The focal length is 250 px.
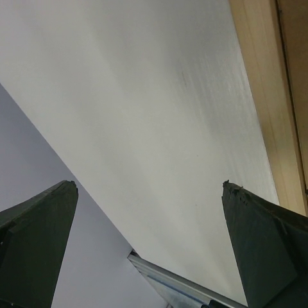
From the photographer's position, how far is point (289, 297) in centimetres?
7.9

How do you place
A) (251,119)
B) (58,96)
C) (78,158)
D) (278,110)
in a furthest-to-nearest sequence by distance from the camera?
(78,158), (58,96), (251,119), (278,110)

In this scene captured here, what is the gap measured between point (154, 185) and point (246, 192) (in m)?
0.170

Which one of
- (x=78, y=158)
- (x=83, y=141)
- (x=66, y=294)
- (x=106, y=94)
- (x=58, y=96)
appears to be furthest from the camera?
(x=66, y=294)

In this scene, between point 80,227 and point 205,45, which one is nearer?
point 205,45

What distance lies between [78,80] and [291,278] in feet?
0.683

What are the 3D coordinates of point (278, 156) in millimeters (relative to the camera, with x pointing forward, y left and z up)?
(154, -76, -2)

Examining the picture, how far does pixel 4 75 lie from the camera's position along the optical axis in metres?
0.295

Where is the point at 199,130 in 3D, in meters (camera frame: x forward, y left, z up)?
(0.182, -0.033, 0.017)

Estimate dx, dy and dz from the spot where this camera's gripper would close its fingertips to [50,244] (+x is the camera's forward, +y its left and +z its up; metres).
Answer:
(-0.040, 0.042, -0.021)

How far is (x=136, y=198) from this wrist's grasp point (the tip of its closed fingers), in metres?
0.191

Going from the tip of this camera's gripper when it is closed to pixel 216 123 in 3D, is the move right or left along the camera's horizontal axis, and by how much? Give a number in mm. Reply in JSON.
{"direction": "right", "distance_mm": 45}

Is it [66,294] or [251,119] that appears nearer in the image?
[251,119]

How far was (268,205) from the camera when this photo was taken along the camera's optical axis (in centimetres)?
10.1

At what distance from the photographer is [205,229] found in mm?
289

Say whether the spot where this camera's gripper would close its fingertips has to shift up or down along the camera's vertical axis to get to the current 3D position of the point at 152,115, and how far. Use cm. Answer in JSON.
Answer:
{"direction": "up", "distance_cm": 4.9}

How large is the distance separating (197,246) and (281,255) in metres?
0.272

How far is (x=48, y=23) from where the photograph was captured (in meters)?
0.191

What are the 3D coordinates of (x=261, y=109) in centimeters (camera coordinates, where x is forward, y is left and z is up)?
(13.7, -5.8, 2.4)

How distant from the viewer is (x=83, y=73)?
21.0cm

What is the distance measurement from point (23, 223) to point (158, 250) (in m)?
0.389

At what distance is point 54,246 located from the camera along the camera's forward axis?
0.376 ft

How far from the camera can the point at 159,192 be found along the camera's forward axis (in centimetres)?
28.6

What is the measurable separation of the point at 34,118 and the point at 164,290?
0.526 metres

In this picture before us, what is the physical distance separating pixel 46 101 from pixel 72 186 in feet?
0.585

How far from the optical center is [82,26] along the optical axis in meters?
0.174

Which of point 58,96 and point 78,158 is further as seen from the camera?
point 78,158
